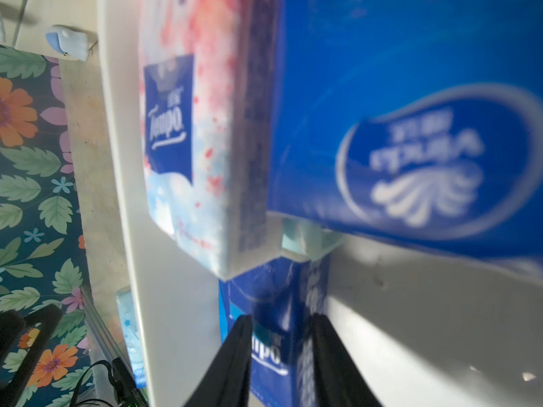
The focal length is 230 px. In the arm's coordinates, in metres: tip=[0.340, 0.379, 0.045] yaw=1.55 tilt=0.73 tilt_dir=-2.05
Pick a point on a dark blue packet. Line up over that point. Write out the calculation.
Dark blue packet: pixel (269, 288)
Where the gripper would land: (272, 329)
Offset right in the image ≈ 0.003 m
Offset up in the image ≈ 0.020 m
Image right, in the arm's axes = (cos(yaw), sin(yaw)) = (cos(1.55), sin(1.55)) = (0.021, 1.000)
Image up, in the arm's axes = (-sin(yaw), cos(yaw)) = (-1.000, 0.021)
Move = offset right × image right + offset up × image up = 0.003 × (0.021, 1.000) + 0.020 × (-1.000, 0.021) = (-0.020, 0.003) m
New position = tip + move = (0.340, 0.379) + (-0.020, 0.003) = (0.320, 0.382) m
Distance to move = √((-0.020)² + 0.003²) = 0.02022 m
Lined up already (within 0.02 m)? 0.02022 ≥ 0.02, so no
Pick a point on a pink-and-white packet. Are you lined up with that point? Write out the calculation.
Pink-and-white packet: pixel (184, 139)
Where the gripper would land: (272, 329)
Offset right in the image ≈ 0.000 m
Offset up in the image ≈ 0.069 m
Image right, in the arm's axes = (cos(yaw), sin(yaw)) = (cos(1.55), sin(1.55)) = (0.021, 1.000)
Image up, in the arm's axes = (-sin(yaw), cos(yaw)) = (-1.000, 0.021)
Move = offset right × image right + offset up × image up = 0.000 × (0.021, 1.000) + 0.069 × (-1.000, 0.021) = (-0.069, 0.001) m
New position = tip + move = (0.340, 0.379) + (-0.069, 0.001) = (0.271, 0.380) m
Distance to move = √((-0.069)² + 0.001²) = 0.069 m
Lined up (within 0.02 m)? 0.069 ≥ 0.02, so no
